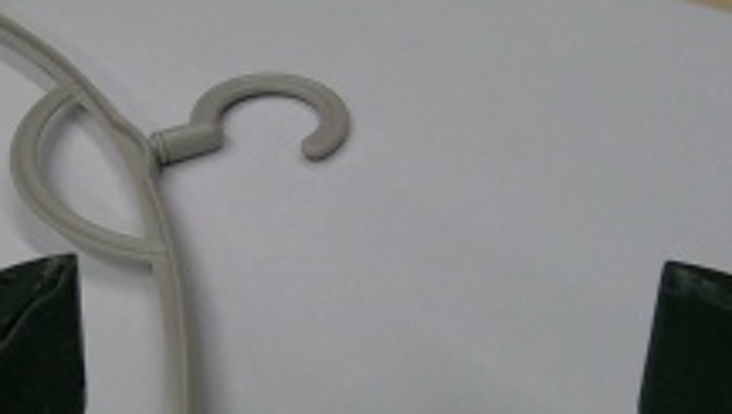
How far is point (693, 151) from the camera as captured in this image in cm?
30.2

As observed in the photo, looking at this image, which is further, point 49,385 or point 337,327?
point 337,327

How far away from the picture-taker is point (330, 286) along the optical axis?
24.6cm

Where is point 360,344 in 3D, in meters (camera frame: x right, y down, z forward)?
(-0.002, 0.043, 0.229)

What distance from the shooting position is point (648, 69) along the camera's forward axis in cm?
34.5

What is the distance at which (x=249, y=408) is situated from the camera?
0.210 metres

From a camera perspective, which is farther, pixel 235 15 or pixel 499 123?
pixel 235 15

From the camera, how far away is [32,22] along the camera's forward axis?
37.1cm

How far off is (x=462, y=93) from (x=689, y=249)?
116 mm

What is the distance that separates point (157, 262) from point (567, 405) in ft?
0.448

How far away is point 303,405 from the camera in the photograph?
0.212m

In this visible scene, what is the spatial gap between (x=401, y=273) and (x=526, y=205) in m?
0.058

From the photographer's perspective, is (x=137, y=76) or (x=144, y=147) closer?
(x=144, y=147)

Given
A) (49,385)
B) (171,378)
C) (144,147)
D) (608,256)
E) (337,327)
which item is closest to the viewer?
(49,385)

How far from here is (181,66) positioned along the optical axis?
34.3 centimetres

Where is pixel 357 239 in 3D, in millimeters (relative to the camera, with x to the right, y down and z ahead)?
(-4, 12, 263)

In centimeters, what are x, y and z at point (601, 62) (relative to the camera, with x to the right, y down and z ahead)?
(10.6, -6.5, 34.9)

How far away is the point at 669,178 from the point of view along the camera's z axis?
29.0 cm

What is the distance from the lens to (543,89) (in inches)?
13.08

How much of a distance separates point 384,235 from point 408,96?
0.086 metres

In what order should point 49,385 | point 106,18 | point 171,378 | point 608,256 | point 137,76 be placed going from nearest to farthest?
point 49,385 < point 171,378 < point 608,256 < point 137,76 < point 106,18

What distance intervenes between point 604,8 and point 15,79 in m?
0.290

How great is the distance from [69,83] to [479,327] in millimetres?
210
